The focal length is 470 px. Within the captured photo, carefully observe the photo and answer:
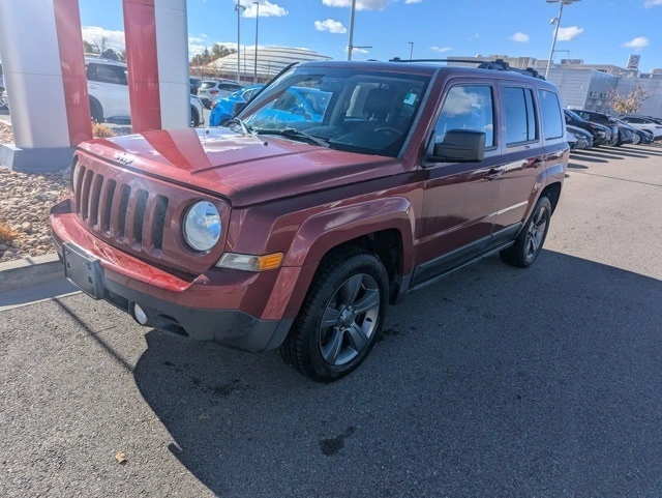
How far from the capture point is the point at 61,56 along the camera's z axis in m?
6.72

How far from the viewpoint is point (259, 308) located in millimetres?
2312

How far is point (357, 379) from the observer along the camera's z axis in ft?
10.1

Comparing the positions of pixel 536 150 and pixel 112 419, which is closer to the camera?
pixel 112 419

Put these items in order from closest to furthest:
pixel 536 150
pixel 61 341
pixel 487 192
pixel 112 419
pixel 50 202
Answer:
pixel 112 419 < pixel 61 341 < pixel 487 192 < pixel 536 150 < pixel 50 202

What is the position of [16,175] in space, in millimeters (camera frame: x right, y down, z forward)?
(-4387, -1023, 6547)

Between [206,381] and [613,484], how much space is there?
230cm

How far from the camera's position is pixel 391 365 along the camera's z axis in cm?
326

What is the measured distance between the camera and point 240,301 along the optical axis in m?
2.25

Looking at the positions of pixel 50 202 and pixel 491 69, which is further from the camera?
pixel 50 202

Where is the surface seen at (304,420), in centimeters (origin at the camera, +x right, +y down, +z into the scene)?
(-15, 97, 265)

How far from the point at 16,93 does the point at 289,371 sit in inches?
246

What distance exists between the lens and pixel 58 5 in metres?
6.49

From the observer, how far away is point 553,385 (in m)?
3.18

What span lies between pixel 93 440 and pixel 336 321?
143cm

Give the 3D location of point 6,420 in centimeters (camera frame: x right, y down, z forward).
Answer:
(-170, 90, 247)

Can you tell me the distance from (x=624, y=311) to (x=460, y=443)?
2896 mm

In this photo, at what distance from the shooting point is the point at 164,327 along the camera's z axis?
2385 millimetres

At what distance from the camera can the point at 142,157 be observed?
2.61 meters

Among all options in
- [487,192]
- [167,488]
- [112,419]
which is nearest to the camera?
[167,488]

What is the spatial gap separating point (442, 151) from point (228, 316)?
5.78 feet

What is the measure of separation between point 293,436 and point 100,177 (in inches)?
72.1

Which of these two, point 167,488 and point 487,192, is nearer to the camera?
point 167,488
